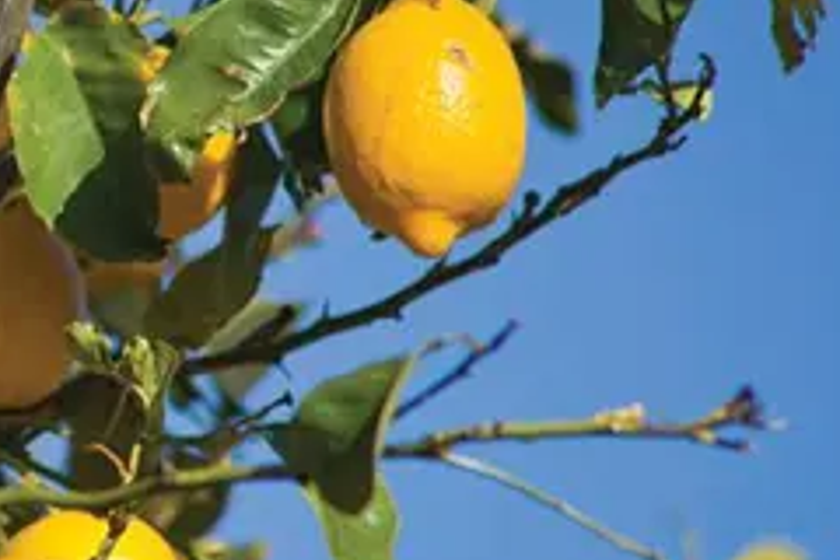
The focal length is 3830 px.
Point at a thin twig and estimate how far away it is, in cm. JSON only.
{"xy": [488, 257], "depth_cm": 118.3}
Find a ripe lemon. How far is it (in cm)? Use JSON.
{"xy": [428, 120], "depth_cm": 113.3}
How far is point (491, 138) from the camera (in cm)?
115.2
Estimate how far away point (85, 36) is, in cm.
117.3
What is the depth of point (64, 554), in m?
1.126
